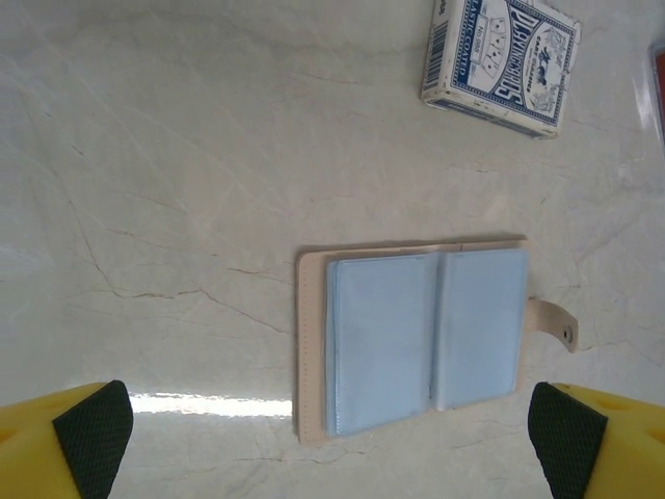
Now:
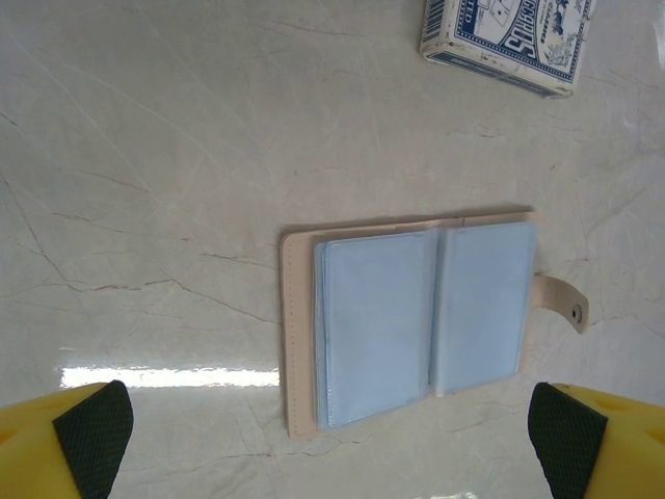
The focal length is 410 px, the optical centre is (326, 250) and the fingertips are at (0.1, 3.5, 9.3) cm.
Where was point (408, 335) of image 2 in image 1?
[411, 350]
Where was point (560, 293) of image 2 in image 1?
[553, 316]
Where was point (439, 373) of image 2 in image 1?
[439, 388]
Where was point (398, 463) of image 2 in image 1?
[401, 476]
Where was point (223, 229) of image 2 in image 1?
[248, 247]
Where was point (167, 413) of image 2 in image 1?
[190, 414]
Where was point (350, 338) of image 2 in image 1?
[357, 350]
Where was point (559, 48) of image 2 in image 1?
[543, 96]
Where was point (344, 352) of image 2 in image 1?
[352, 364]
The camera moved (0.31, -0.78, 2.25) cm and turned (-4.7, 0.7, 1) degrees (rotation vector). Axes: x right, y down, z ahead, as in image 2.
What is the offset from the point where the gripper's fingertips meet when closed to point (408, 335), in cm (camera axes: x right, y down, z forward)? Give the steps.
Match in image 1: (411, 350)
Lens distortion: small
Corrected for the turn = (411, 350) rotated by (4.7, -0.7, -1) degrees = (406, 313)
Shift in y = 313 − 335 = -22 px
Pixels from centre = 313 − 250 = 63 px
Depth = (focal length × move down − pixels from centre × move ahead) / shift = (410 × (-0.78) − 63 × 2.25) / (-22) = (-319.8 − 141.75) / (-22) = -461.55 / (-22) = 21.0 cm
Right of the camera = (x − centre x) × depth / focal length = (408 − 326) × 21.0 / 410 = 4.2 cm
Down from the camera = (y − centre y) × depth / focal length = (335 − 250) × 21.0 / 410 = 4.4 cm
Offset = (right, down, depth) − fingertips = (4.2, 4.4, 21.0) − (0.1, 3.5, 9.3) = (4.1, 0.9, 11.7) cm
Between the fingers? no
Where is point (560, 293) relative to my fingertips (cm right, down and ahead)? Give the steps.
Match in image 1: (553, 316)
Lens distortion: small
Corrected for the turn = (553, 316) rotated by (4.7, -0.7, -1) degrees = (545, 278)
Shift in x = 545 − 560 = -15 px
Pixels from centre = 545 − 326 = 219 px
Depth = (focal length × move right − pixels from centre × move ahead) / shift = (410 × 0.31 − 219 × 2.25) / (-15) = (127.1 − 492.75) / (-15) = -365.65 / (-15) = 24.4 cm
Right of the camera ≈ 14.1 cm
Down from the camera ≈ 2.6 cm
Offset = (right, down, depth) − fingertips = (14.1, 2.6, 24.4) − (0.1, 3.5, 9.3) = (14.0, -0.9, 15.1) cm
Between the fingers? no
